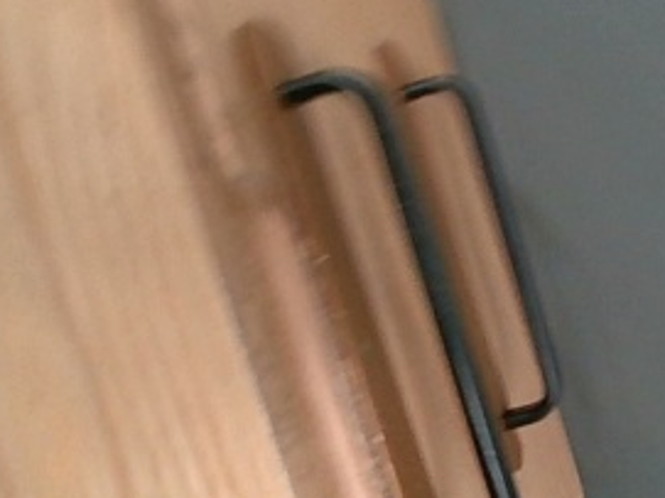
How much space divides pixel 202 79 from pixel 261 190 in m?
0.034

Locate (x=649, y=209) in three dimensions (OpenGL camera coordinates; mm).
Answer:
(185, 23, -533)

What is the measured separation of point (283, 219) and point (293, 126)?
38mm

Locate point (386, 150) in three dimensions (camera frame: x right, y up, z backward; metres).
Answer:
(0.018, 0.032, -0.307)

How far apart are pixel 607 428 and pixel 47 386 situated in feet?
1.254

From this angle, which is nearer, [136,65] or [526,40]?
[136,65]

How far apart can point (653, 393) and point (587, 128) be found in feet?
0.540

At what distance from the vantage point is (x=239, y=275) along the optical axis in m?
0.261

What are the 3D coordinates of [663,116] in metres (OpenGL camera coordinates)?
(0.190, 0.077, -0.522)

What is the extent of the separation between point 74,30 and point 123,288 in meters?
0.068

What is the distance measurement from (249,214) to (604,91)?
32.8 centimetres

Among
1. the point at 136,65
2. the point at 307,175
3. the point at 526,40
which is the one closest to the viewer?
the point at 136,65

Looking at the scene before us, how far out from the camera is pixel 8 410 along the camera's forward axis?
28.6 cm

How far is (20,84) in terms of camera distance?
268 mm

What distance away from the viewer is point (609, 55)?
0.529 meters

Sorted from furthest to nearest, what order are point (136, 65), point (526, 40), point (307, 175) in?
point (526, 40), point (307, 175), point (136, 65)

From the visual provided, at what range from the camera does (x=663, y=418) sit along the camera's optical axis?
1.798ft

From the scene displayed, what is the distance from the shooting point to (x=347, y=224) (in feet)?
1.027

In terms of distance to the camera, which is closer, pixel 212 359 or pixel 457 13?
pixel 212 359

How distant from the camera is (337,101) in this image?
13.26 inches

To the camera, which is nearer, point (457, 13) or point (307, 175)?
point (307, 175)

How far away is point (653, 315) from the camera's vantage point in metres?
0.541

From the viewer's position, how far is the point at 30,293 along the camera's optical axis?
0.907 feet
